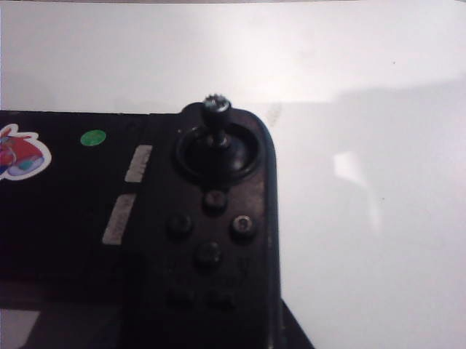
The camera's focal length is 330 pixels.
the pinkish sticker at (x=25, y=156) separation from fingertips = 95 mm
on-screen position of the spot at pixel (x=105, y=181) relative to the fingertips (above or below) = above
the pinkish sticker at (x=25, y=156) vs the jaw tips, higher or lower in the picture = higher
